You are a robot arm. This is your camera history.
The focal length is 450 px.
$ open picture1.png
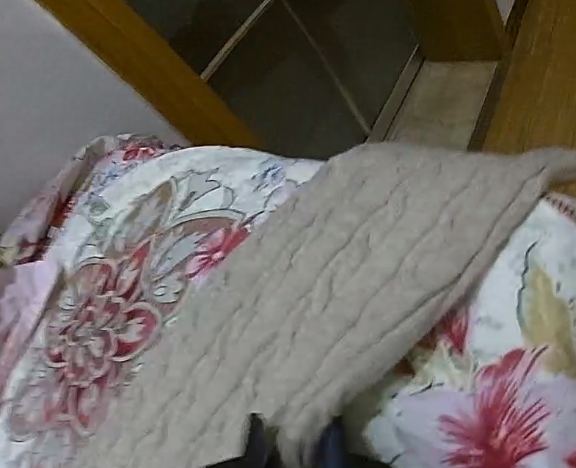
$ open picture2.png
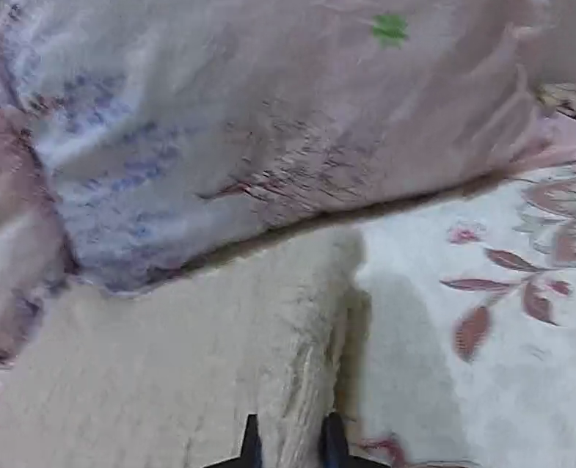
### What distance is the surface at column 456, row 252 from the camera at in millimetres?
265 mm

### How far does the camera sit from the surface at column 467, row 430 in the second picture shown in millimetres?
167 mm

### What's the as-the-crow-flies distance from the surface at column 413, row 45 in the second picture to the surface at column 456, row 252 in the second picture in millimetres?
134 mm

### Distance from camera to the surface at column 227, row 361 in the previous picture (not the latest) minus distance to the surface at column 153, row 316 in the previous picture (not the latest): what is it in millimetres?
-48 mm

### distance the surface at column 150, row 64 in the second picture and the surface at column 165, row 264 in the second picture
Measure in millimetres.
157 mm

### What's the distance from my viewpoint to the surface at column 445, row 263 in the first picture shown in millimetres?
108 mm

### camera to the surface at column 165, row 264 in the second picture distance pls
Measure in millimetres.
353 mm

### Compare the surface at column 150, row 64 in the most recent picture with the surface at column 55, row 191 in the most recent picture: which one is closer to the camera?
the surface at column 150, row 64 in the most recent picture

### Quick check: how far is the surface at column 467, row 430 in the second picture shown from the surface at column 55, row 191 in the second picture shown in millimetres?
348 mm

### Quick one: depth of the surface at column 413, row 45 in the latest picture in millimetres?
264 mm

